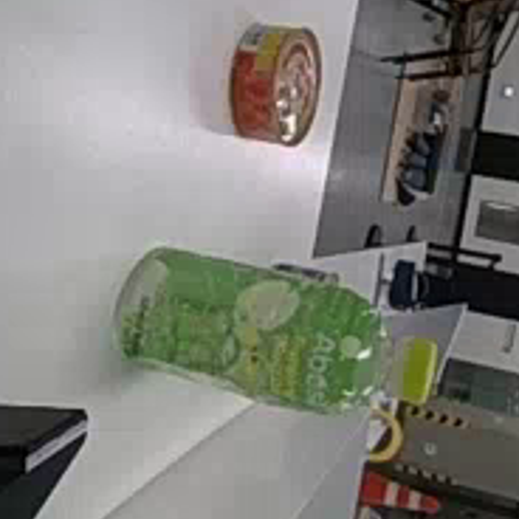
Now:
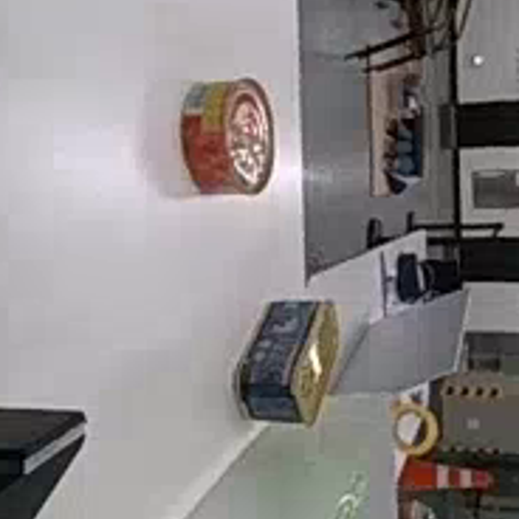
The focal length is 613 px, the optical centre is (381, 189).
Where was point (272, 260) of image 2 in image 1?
[286, 224]
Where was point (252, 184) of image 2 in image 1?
[289, 136]
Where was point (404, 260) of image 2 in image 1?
[402, 267]
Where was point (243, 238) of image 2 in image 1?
[265, 193]
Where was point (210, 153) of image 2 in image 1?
[255, 94]
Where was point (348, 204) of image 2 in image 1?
[354, 204]
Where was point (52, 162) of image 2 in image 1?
[105, 59]
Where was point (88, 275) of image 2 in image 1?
[115, 183]
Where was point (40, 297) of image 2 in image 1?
[65, 191]
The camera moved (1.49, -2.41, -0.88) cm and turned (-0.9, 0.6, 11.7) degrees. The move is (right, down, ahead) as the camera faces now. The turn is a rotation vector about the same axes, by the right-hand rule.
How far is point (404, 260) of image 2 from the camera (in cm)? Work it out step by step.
Match in image 1: (402, 267)
Lens distortion: small
Without the rotation = (402, 267) rotated by (0.9, -0.6, -11.7) degrees = (410, 252)
Shift in y = 252 - 260 = -8 px, too small to triangulate
Estimated depth ≈ 161.1 cm
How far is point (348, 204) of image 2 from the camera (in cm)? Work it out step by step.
Match in image 1: (354, 204)
Lens distortion: small
Without the rotation = (354, 204) rotated by (0.9, -0.6, -11.7) degrees = (350, 200)
Shift in y = 200 - 204 = -4 px, too small to triangulate
Estimated depth ≈ 435.4 cm
